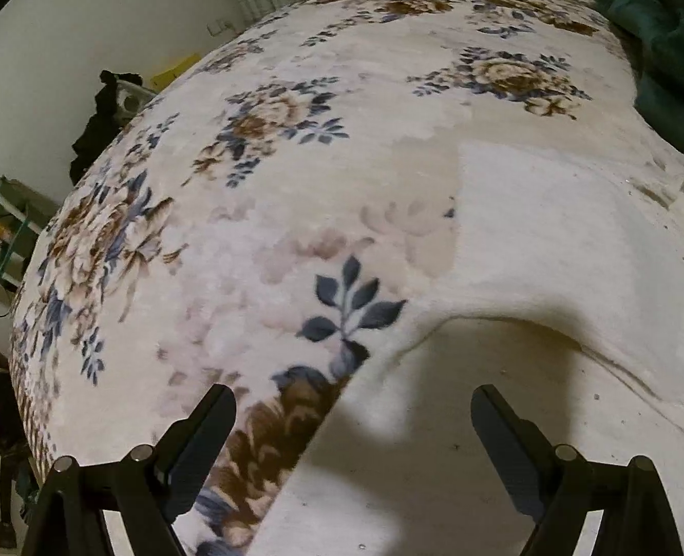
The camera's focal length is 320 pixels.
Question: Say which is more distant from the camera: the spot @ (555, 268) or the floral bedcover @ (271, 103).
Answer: floral bedcover

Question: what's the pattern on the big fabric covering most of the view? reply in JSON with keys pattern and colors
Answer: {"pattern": "floral", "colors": ["cream", "brown", "blue-grey", "pale pink"]}

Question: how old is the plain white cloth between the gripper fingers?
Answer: Can't tell its age from a photo.

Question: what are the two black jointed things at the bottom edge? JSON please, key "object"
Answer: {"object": "gripper fingers"}

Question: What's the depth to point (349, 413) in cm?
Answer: 17.0

